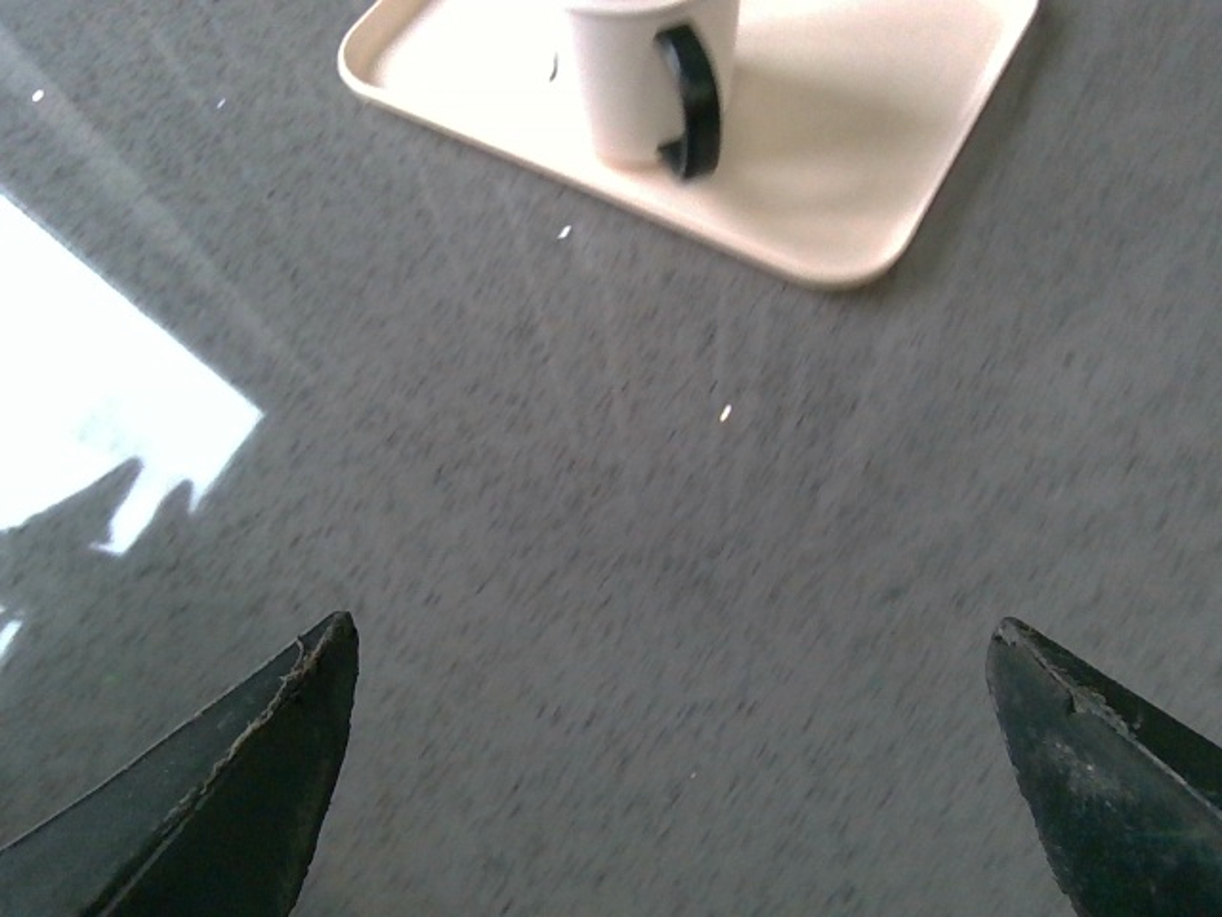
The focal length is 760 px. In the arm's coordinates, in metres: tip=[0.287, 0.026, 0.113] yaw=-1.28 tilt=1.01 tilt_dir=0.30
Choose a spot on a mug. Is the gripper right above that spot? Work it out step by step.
Mug: at (652, 62)
Going straight down, the gripper lands at: (638, 775)
Offset right in the image ≈ 0.003 m
Offset up in the image ≈ 0.237 m
Image right, in the arm's axes = (cos(yaw), sin(yaw)) = (cos(-1.28), sin(-1.28)) = (0.287, -0.958)
Image up, in the arm's axes = (-sin(yaw), cos(yaw)) = (0.958, 0.287)
Move = offset right × image right + offset up × image up = 0.003 × (0.287, -0.958) + 0.237 × (0.958, 0.287) = (0.228, 0.065) m
Goal = tip + move = (0.287, 0.026) + (0.228, 0.065) = (0.515, 0.091) m
Distance to move = √(0.228² + 0.065²) = 0.237 m
Lined up (within 0.02 m)? 0.237 ≥ 0.02, so no
